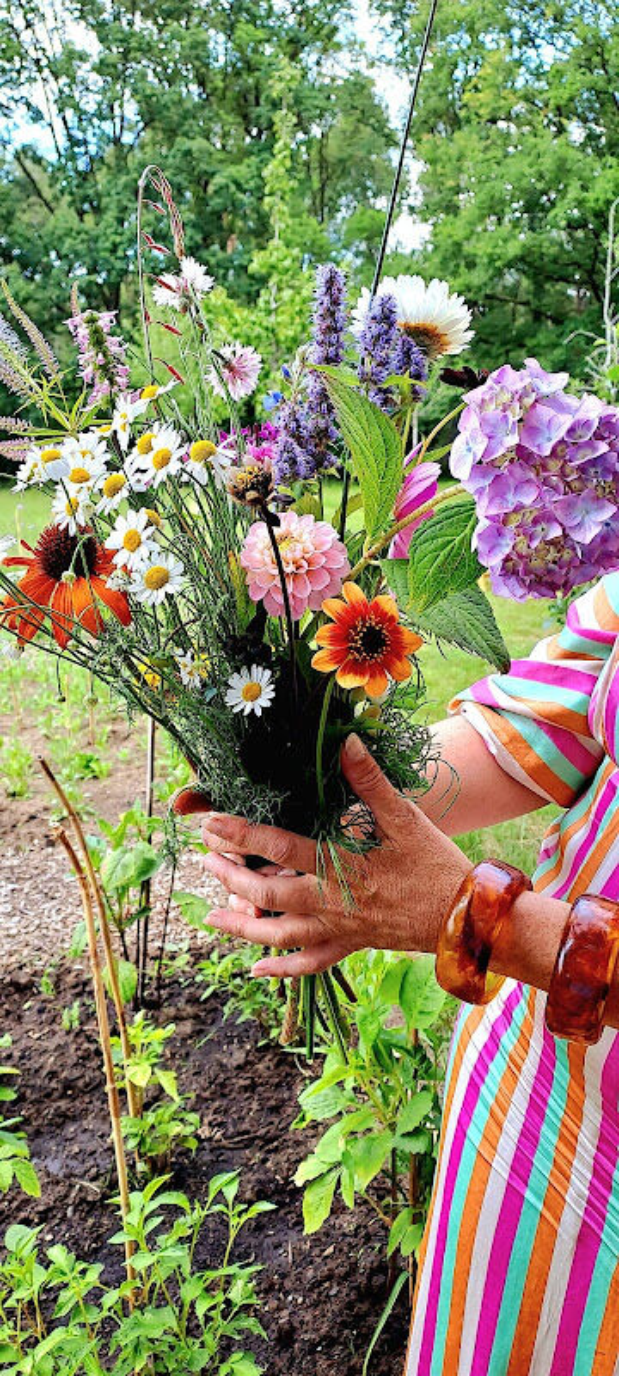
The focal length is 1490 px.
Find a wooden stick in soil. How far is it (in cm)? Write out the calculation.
Position in the image: (104, 1044)
Opposite edges: (62, 828), (131, 1306)
Size in the image = √((131 − 62)² + (1306 − 828)²) = 483 px
Real size ≈ 44.6 cm
Distance = focal length × real size / size in the image = 1490 × 44.6 / 483 = 137.6 cm
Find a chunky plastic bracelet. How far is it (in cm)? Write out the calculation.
Position in the image: (477, 931)
Opposite edges: (456, 996), (499, 860)
Size in the image = √((499 − 456)² + (996 − 860)²) = 143 px
Real size ≈ 7.8 cm
Distance = focal length × real size / size in the image = 1490 × 7.8 / 143 = 81.3 cm
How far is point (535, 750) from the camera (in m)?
0.967
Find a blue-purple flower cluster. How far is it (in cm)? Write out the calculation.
Position in the image: (317, 405)
Opposite edges: (298, 479), (337, 269)
Size in the image = √((337 − 298)² + (479 − 269)²) = 214 px
Real size ≈ 11.8 cm
Distance = focal length × real size / size in the image = 1490 × 11.8 / 214 = 82.2 cm
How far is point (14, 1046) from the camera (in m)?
1.816
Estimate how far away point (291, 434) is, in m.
0.825
